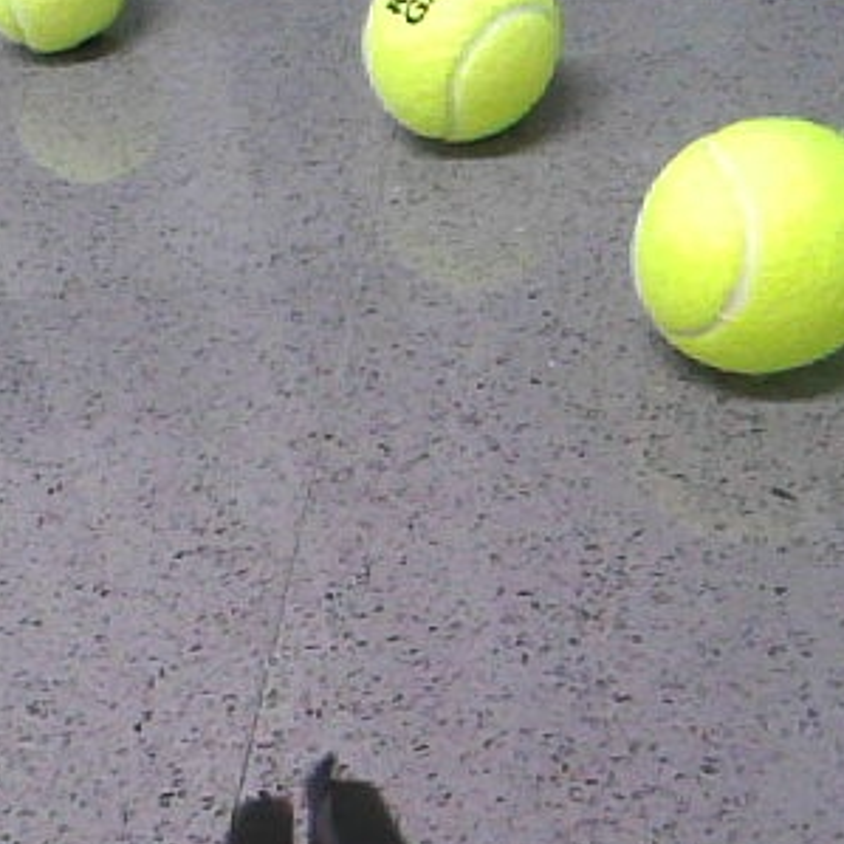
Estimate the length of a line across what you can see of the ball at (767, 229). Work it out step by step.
Real span ≈ 6.4 cm
Edge pixels: (767, 119), (767, 371)
Span in pixels = 371 − 119 = 252 px
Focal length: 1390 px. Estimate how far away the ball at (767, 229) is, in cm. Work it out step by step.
Distance = focal length × real span ÷ span in pixels = 1390 × 6.4 ÷ 252 = 35.3 cm
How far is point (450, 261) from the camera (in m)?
0.451
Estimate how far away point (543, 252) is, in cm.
44.7
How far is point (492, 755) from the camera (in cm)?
31.1
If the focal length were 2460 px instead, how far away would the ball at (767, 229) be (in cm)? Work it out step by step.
Distance = focal length × real span ÷ span in pixels = 2460 × 6.4 ÷ 252 = 62.5 cm
